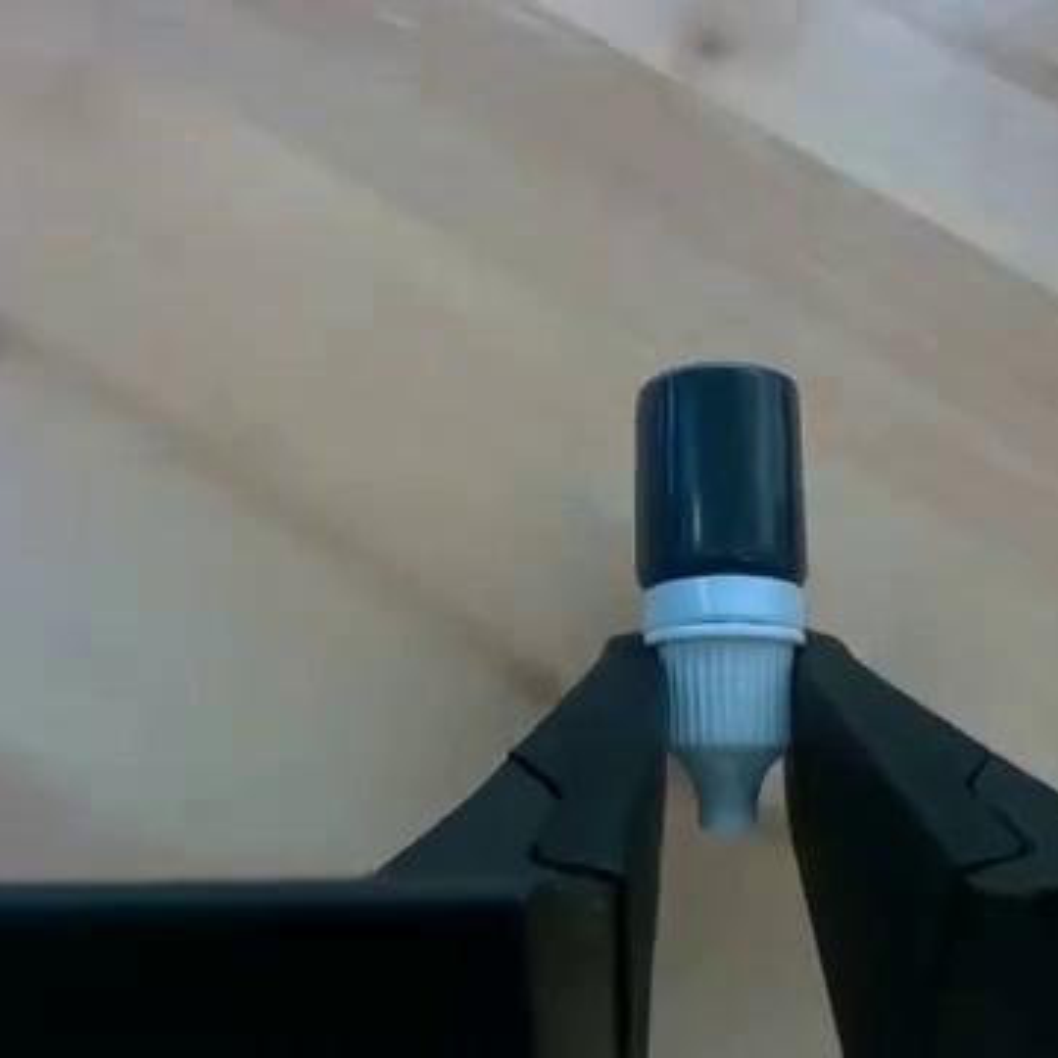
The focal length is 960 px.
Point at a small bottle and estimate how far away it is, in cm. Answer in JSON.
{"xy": [718, 409], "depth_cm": 10.2}
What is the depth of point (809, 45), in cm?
15.8
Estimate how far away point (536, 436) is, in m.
0.14
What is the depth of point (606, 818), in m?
0.07
